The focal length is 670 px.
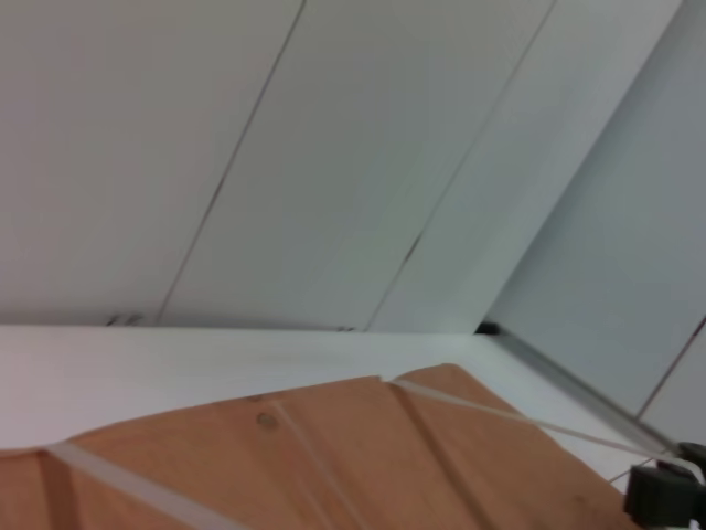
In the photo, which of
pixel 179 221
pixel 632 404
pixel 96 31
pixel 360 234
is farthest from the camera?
pixel 632 404

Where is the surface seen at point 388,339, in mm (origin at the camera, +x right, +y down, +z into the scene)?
(59, 97, 911)

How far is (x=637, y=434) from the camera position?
3.112 ft

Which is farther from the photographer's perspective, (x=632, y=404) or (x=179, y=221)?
(x=632, y=404)

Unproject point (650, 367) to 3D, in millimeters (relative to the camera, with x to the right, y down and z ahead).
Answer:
(426, 139, 950)

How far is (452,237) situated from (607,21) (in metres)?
0.323

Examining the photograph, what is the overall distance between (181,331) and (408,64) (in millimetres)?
349

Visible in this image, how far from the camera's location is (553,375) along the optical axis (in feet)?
3.420

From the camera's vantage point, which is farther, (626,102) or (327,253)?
(626,102)

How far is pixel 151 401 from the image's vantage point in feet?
1.777

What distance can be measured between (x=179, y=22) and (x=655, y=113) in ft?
2.336

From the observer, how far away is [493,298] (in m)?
1.061

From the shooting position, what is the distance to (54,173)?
0.519m

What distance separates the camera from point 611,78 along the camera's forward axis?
2.997ft

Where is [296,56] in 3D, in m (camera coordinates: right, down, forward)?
(-0.043, -0.185, 0.590)

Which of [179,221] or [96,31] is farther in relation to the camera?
[179,221]

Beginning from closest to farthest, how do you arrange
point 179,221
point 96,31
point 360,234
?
point 96,31
point 179,221
point 360,234

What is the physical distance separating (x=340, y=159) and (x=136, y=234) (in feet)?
0.717

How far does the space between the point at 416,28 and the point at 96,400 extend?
443 mm

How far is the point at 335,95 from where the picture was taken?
0.640m

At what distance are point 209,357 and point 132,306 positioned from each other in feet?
0.282

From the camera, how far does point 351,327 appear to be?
0.867m

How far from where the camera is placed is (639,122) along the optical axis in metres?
0.966
